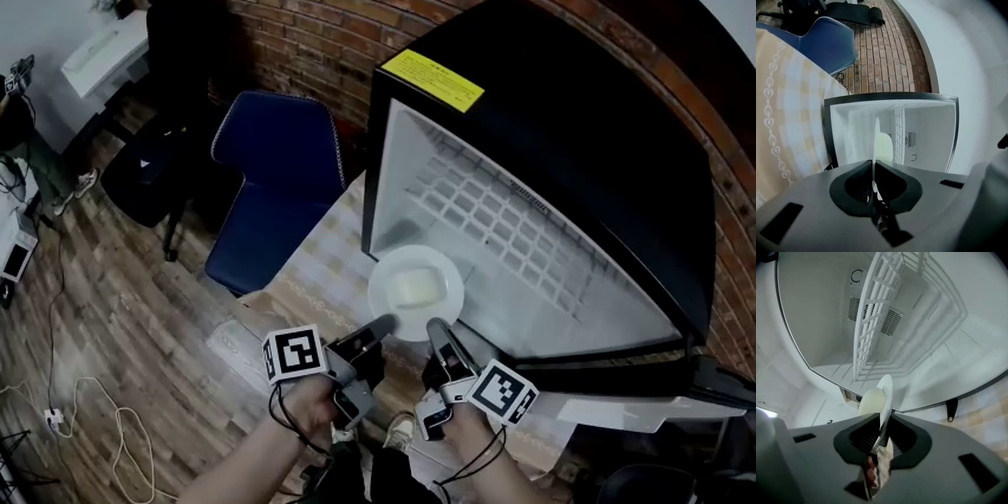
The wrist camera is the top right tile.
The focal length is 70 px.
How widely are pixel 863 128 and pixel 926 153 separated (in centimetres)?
37.9

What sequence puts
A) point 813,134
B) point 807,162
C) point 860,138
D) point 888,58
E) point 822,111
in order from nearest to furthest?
point 807,162, point 813,134, point 822,111, point 860,138, point 888,58

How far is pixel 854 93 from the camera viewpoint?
21.07 inches

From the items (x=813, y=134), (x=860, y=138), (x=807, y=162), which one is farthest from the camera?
(x=860, y=138)

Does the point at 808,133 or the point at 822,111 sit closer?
the point at 808,133

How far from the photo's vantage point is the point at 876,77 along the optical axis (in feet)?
1.750

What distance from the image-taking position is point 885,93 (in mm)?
181

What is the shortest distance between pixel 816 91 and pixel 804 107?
0.212 feet

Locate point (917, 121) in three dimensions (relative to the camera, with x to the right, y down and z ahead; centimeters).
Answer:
(19.8, -2.6, 40.4)

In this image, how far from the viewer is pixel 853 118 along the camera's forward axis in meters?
0.349

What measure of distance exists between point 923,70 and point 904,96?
0.658 m

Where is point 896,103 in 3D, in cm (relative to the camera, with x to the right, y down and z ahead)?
(3.9, -6.0, 19.6)

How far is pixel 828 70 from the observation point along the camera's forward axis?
0.289 m

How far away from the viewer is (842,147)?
0.756 feet

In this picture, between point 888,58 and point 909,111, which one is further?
point 888,58

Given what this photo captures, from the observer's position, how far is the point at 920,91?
0.586 meters

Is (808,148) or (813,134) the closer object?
(808,148)

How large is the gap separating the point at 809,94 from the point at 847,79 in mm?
494

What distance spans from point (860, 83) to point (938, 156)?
0.693 meters

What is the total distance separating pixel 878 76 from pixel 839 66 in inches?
12.43

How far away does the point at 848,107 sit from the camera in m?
0.205

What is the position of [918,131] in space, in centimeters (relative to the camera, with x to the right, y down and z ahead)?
(20.8, 3.0, 41.1)

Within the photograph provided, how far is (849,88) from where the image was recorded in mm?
524
